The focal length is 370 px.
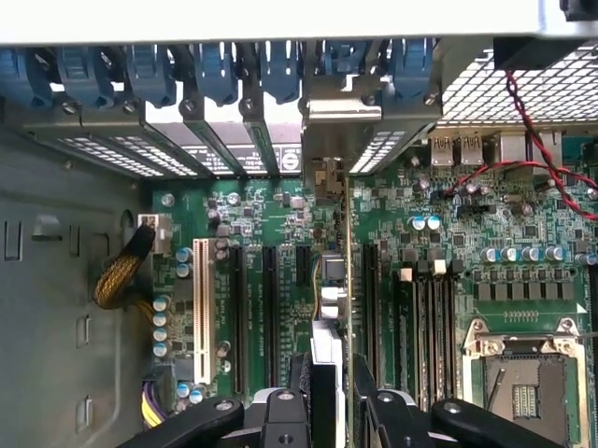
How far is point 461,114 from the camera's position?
0.18 meters

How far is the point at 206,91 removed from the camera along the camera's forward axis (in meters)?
0.11

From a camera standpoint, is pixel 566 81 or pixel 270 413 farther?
pixel 566 81

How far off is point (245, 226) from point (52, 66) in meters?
0.14

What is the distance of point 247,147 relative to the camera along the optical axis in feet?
0.54

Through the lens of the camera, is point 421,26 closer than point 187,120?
Yes

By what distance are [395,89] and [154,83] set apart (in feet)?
0.25

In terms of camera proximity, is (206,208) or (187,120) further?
(206,208)

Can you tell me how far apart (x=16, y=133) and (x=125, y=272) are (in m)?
0.07

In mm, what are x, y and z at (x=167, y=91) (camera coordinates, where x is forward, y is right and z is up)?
(116, -41, 43)

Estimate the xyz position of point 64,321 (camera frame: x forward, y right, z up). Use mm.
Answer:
(159, -102, -41)

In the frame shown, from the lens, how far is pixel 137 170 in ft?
0.67

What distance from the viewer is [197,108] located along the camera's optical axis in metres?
0.12

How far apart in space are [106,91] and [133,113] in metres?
0.01

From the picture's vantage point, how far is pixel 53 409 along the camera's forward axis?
0.15m

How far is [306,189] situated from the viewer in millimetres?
234

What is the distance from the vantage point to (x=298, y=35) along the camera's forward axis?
8.3 cm
